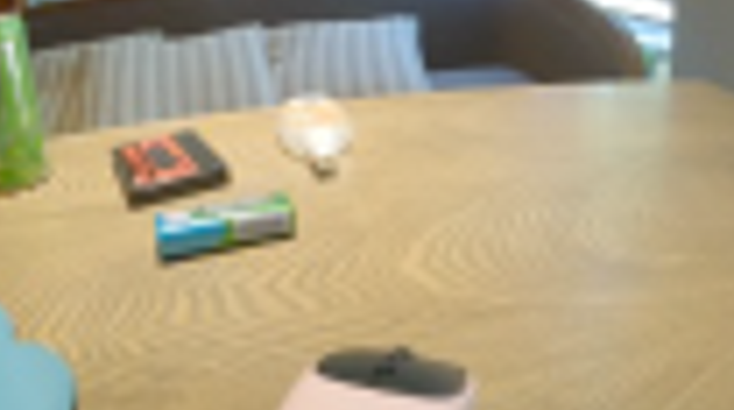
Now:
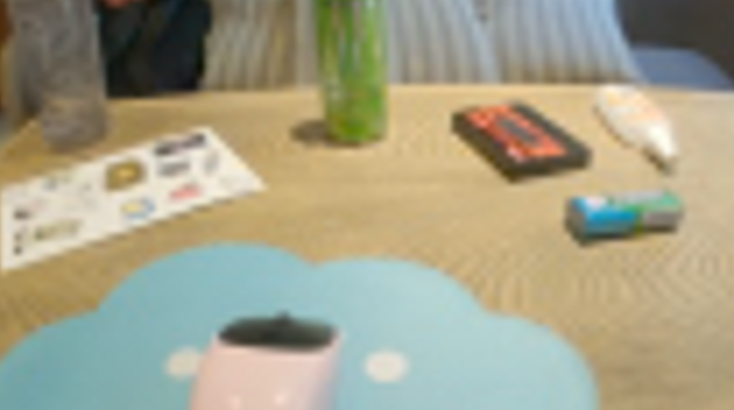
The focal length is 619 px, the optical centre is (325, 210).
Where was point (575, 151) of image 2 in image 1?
[209, 170]
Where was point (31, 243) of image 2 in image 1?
out of view
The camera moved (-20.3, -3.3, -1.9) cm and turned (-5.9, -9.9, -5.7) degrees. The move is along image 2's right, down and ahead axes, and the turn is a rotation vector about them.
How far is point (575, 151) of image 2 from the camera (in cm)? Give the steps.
Same point in image 1: (209, 170)
Lens distortion: too large to triangulate
Estimated depth: about 47.2 cm
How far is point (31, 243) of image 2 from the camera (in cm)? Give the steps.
Same point in image 1: out of view, so can't triangulate
Estimated depth: about 44.2 cm
